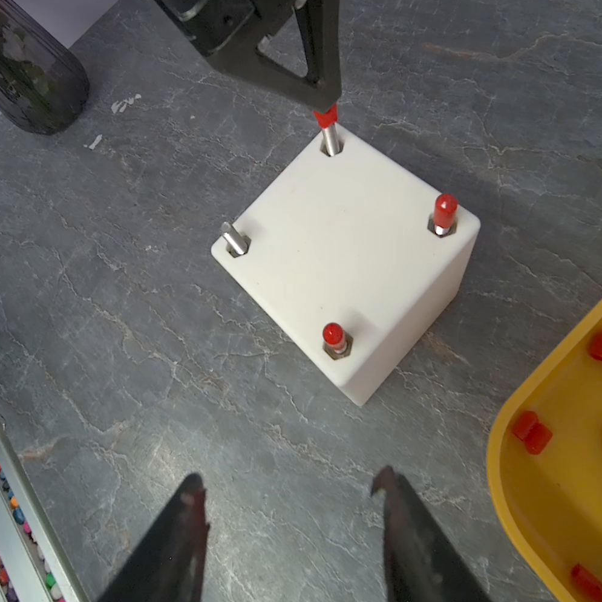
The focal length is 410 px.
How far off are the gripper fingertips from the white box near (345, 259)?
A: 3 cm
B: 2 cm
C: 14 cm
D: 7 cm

C: 14 cm

